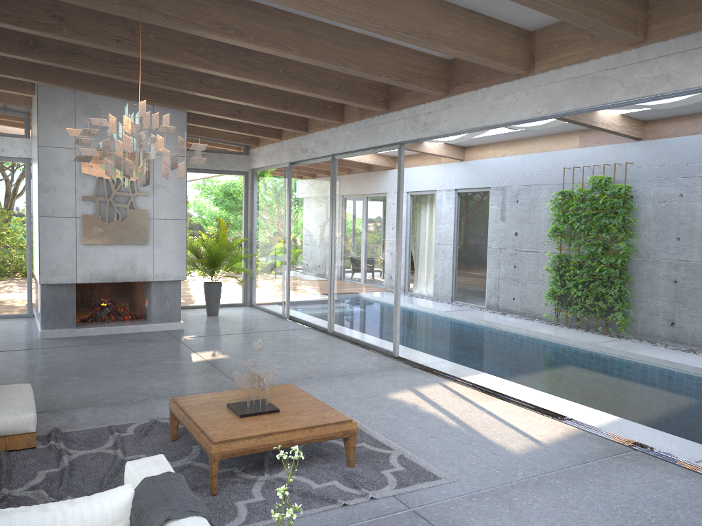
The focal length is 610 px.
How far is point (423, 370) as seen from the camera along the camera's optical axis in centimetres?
717

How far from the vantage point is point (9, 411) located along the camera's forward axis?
14.6 ft

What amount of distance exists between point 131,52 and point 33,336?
15.4ft

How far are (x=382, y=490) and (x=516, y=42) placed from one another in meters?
4.01

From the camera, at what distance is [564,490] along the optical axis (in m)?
4.01

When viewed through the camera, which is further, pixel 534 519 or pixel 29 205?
pixel 29 205

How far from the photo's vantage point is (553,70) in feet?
17.5

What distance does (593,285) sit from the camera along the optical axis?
9842 millimetres

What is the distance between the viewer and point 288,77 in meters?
6.93

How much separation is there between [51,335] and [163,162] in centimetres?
589

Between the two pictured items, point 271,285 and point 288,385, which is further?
point 271,285

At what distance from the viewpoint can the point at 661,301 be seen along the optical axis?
9081 mm

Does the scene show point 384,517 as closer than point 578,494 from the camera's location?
Yes

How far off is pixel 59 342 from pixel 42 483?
486cm

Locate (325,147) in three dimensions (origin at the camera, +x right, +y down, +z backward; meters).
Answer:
(-0.39, -1.75, -9.20)

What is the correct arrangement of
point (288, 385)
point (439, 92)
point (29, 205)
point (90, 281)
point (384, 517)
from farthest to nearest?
point (29, 205)
point (90, 281)
point (439, 92)
point (288, 385)
point (384, 517)

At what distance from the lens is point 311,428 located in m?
4.11

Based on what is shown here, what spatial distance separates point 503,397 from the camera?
20.0ft

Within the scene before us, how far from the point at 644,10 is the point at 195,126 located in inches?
321

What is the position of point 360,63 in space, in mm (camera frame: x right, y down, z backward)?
(99, -1987, -6044)

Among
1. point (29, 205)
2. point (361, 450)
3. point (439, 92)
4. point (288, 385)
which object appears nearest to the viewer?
point (361, 450)

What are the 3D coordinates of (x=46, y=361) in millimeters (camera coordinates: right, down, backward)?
(-3624, 1170, -7230)

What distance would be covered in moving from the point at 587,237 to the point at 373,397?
569 centimetres
